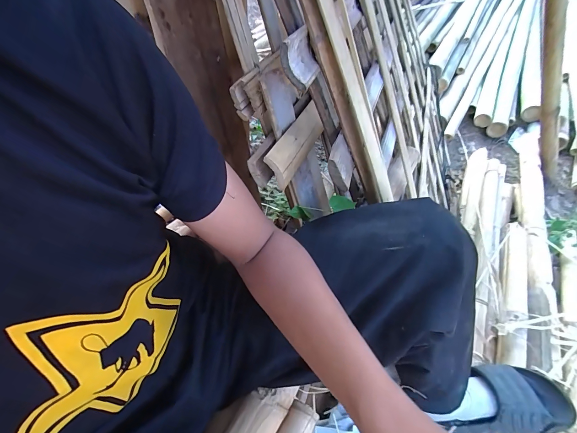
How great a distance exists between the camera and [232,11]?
1.108ft

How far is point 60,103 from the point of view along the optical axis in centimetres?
15.5

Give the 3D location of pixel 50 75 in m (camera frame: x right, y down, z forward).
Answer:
(-0.122, -0.072, 0.150)

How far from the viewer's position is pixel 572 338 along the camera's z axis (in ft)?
2.535

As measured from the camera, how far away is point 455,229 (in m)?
0.321

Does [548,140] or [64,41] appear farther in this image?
[548,140]

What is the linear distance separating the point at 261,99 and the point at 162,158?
19.6cm

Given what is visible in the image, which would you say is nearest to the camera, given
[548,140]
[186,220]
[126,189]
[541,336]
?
[126,189]

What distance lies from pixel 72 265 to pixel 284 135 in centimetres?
27.9

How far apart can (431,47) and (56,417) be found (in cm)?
230.7

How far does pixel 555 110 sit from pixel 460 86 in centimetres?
70.1

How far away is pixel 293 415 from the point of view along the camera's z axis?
0.401 meters

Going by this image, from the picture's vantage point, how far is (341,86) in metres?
0.356

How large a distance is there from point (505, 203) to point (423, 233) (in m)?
1.184

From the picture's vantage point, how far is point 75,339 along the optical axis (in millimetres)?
207

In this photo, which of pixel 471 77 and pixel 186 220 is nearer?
pixel 186 220

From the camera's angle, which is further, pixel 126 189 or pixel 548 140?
pixel 548 140

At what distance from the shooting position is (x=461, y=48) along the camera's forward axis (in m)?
1.890

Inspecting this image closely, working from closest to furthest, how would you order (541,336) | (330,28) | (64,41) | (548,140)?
(64,41), (330,28), (541,336), (548,140)

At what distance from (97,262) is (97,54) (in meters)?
0.125

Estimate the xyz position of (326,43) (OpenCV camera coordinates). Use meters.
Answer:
(0.043, -0.196, 0.332)

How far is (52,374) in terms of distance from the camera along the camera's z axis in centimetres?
18.8

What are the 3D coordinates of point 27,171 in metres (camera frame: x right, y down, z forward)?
(-0.132, -0.023, 0.149)
